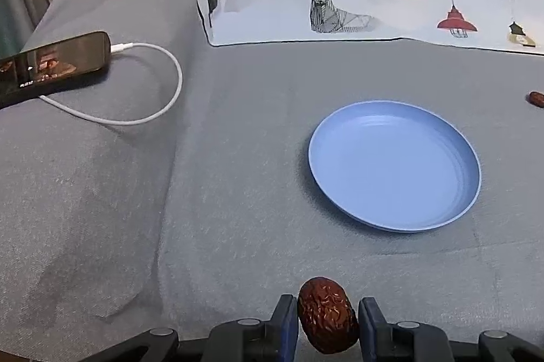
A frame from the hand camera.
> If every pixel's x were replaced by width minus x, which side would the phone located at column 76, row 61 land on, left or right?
right
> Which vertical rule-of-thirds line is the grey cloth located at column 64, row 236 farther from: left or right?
right
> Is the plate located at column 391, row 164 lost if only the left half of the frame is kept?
yes
